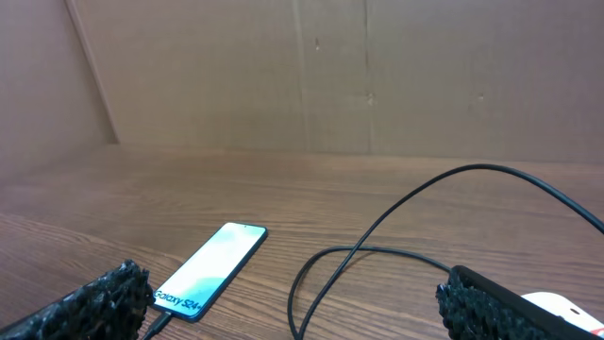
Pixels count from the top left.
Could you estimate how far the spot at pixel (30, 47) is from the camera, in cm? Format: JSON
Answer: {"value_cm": 83.1}
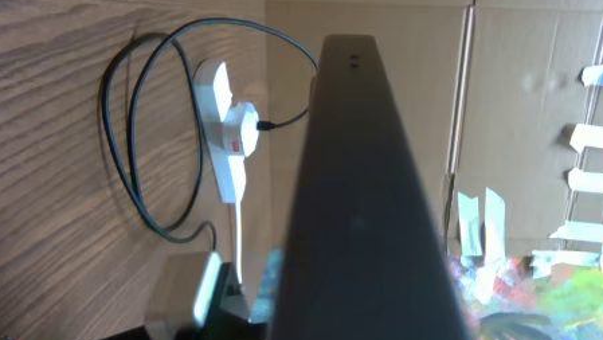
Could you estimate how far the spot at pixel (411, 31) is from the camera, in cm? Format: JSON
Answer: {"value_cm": 93.9}
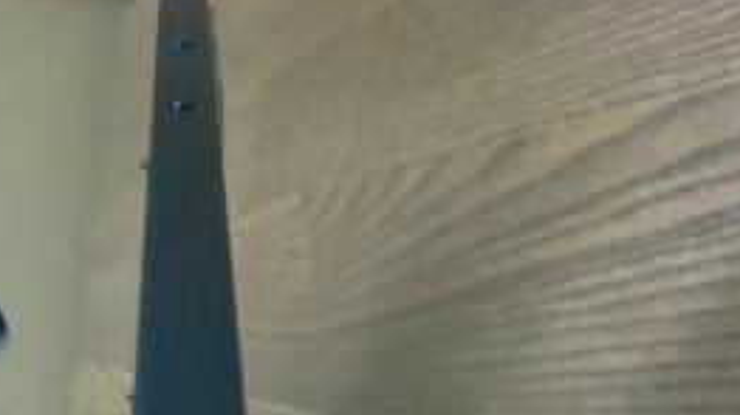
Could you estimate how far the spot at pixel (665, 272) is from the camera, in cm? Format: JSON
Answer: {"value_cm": 30.8}
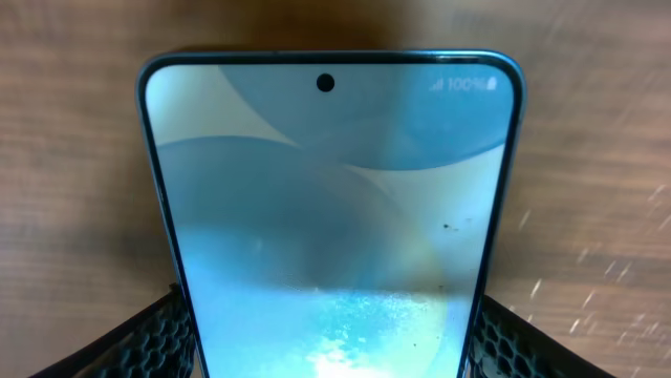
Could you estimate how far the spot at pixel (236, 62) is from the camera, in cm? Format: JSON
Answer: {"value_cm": 6.2}
